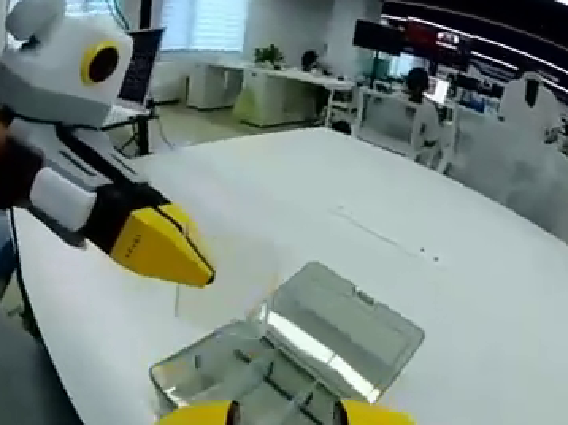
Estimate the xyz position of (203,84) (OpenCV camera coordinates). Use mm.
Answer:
(-1108, -1835, 4414)

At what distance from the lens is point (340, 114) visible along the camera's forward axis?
426.5cm

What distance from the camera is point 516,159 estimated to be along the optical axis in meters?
1.068

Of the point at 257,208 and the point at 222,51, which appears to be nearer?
the point at 257,208

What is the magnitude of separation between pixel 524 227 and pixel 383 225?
57.7 centimetres

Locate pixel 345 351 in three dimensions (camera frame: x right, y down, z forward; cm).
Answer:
(6.3, 14.0, 31.5)

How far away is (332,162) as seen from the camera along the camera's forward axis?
990 millimetres

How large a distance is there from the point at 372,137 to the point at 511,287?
179.7 centimetres

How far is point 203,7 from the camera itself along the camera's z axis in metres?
4.308

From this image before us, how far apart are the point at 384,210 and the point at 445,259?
0.640 ft

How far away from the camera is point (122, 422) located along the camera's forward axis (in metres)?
0.245

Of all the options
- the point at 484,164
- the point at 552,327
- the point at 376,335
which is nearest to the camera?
the point at 376,335

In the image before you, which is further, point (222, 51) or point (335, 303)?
point (222, 51)

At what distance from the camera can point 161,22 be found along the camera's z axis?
4.030 meters

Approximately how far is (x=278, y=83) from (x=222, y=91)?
1062mm

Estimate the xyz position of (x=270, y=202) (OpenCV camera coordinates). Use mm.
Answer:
(-27, -21, 693)

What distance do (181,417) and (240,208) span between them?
0.580 metres

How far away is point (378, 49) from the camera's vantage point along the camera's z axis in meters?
3.476

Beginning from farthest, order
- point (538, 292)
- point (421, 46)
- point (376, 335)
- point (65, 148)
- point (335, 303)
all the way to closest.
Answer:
point (421, 46) → point (538, 292) → point (335, 303) → point (376, 335) → point (65, 148)

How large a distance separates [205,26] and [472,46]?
3.786 metres

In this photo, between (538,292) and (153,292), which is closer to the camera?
(153,292)

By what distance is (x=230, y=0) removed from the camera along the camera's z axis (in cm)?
451.3

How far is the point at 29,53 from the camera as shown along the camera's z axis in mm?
118
